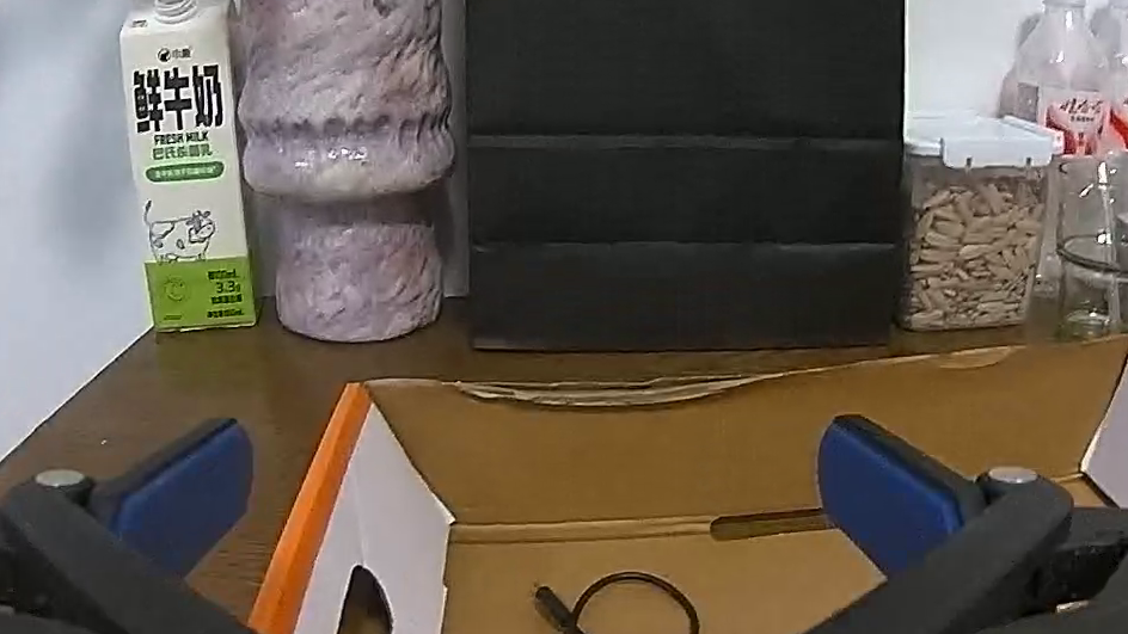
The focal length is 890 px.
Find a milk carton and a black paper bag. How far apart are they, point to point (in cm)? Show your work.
Milk carton: pixel (189, 167), depth ≈ 54.0 cm
Black paper bag: pixel (682, 72), depth ≈ 49.6 cm
Gap in the image plane ≈ 30.8 cm
Depth gap = 54.0 − 49.6 = 4.4 cm
Total distance = √(gap in the image plane² + depth gap²) = √(30.8² + 4.4²) = 31.1 cm
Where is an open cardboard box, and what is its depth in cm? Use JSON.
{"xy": [617, 456], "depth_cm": 32.9}
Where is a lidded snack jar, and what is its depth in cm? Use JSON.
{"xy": [975, 227], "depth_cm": 50.3}
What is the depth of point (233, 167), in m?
0.55
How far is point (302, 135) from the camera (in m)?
0.50
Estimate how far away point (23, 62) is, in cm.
63.5
